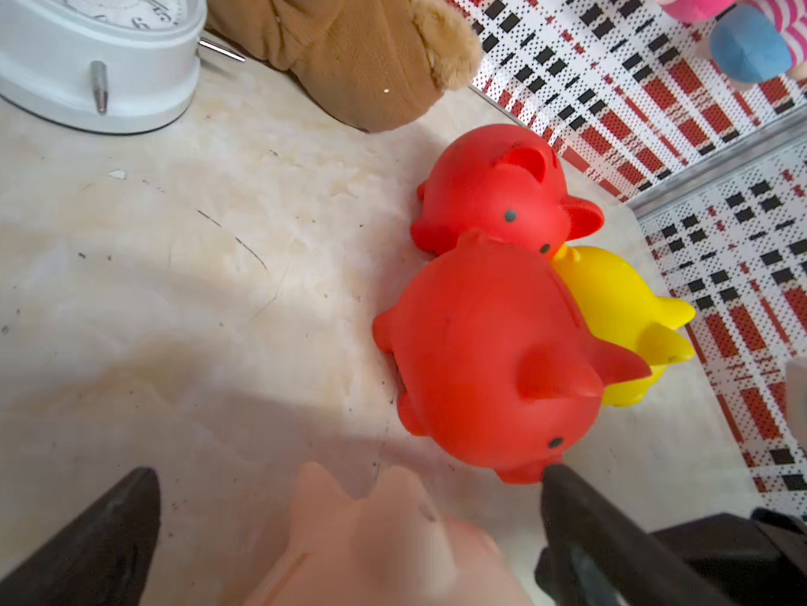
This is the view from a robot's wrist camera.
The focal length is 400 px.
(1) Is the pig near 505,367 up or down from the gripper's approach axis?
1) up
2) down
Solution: 2)
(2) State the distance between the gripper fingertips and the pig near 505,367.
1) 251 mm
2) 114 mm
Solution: 2)
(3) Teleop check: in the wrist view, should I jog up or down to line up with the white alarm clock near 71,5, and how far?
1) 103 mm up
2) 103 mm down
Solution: 1)
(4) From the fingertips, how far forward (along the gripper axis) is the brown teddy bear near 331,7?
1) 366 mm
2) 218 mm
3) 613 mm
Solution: 2)
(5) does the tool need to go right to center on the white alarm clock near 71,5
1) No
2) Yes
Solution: 1)
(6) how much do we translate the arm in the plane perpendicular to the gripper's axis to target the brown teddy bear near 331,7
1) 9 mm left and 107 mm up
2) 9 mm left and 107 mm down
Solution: 1)
